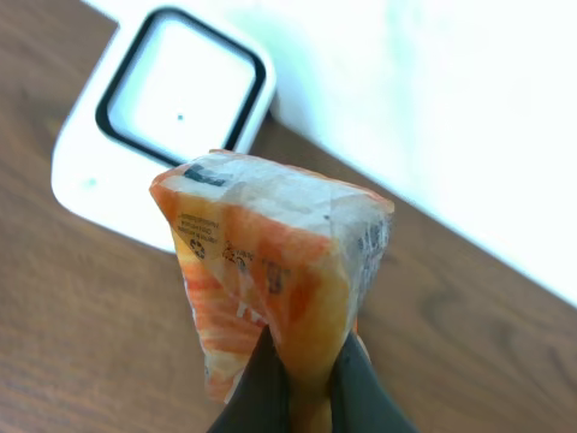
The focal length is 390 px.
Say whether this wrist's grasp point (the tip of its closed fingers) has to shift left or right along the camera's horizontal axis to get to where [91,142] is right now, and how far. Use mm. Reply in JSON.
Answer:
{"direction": "left", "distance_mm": 102}

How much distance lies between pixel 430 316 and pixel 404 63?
21.4 cm

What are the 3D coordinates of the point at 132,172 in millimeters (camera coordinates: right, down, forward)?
(-82, -23, 207)

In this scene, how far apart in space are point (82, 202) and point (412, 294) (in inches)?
10.52

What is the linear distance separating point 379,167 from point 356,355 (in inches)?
11.97

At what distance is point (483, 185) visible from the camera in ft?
1.125

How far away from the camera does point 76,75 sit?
0.901 feet

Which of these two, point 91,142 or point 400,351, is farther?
point 400,351

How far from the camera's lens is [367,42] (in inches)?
10.44

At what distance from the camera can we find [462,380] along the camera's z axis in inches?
13.08

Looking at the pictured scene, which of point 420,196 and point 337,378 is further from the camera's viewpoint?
point 420,196

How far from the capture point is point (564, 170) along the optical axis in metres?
0.306

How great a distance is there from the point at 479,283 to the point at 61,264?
14.21 inches

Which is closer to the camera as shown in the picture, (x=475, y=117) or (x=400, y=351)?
(x=475, y=117)

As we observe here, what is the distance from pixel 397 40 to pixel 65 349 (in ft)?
0.905

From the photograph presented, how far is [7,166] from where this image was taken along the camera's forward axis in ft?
0.770

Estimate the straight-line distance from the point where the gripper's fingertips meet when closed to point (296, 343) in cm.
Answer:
2.3

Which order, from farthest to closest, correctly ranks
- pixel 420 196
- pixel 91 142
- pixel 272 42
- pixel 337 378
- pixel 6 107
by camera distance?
pixel 420 196, pixel 272 42, pixel 6 107, pixel 91 142, pixel 337 378

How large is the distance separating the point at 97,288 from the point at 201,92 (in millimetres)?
130

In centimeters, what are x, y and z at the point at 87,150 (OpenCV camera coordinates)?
(-10.2, -3.3, 20.0)

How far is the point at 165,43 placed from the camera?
0.717ft

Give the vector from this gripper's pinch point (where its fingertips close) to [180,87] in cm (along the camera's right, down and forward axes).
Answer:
(-6.2, -10.7, 12.3)

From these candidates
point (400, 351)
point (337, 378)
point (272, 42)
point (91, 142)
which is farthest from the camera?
point (400, 351)

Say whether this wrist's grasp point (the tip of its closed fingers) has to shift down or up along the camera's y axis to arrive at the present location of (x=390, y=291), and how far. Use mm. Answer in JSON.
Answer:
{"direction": "down", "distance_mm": 30}

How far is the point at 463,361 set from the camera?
34.0 centimetres

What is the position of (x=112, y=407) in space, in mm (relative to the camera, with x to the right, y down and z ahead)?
(-97, 105, 215)

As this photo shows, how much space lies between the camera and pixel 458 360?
338mm
